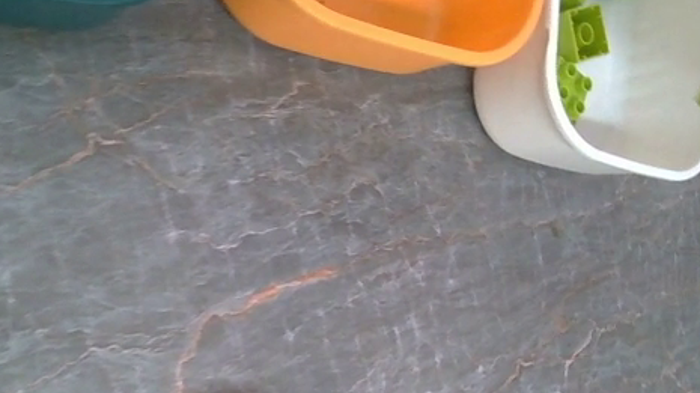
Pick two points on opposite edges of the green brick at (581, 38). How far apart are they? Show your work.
Real size ≈ 3.1 cm
Endpoints: (575, 9), (586, 59)
Size in pixels = √((586 − 575)² + (59 − 9)²) = 51 px
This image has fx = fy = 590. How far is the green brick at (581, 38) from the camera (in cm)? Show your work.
Depth = focal length × real size ÷ size in pixels = 590 × 3.1 ÷ 51 = 35.9 cm
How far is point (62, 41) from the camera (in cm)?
24.7
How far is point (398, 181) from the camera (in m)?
0.331
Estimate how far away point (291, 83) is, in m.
0.298
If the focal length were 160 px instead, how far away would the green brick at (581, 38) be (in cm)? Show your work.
Depth = focal length × real size ÷ size in pixels = 160 × 3.1 ÷ 51 = 9.7 cm
